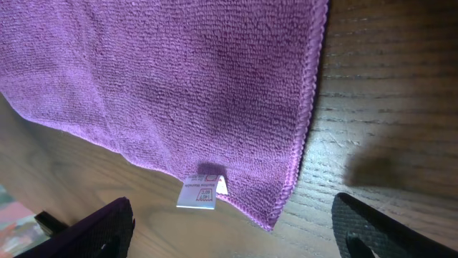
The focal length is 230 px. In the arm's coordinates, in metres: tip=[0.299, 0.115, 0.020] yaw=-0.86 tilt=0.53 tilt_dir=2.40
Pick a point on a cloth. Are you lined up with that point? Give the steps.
Cloth: pixel (174, 79)
Where the gripper would land: (257, 172)
Gap right in the image ≈ -0.052 m
Gap up in the image ≈ 0.039 m
Image right, in the arm's axes = (cos(yaw), sin(yaw)) = (cos(-0.86), sin(-0.86)) = (0.652, -0.758)
Image up, in the arm's axes = (-sin(yaw), cos(yaw)) = (0.758, 0.652)
Move = gap right * image right + gap up * image up = -0.052 * (0.652, -0.758) + 0.039 * (0.758, 0.652) = (-0.004, 0.065) m
New position = tip + move = (0.299, 0.115) + (-0.004, 0.065) = (0.295, 0.180) m
Distance to move = sqrt((-0.004)^2 + 0.065^2) = 0.065 m
Lined up (within 0.02 m)? 0.065 >= 0.02, so no
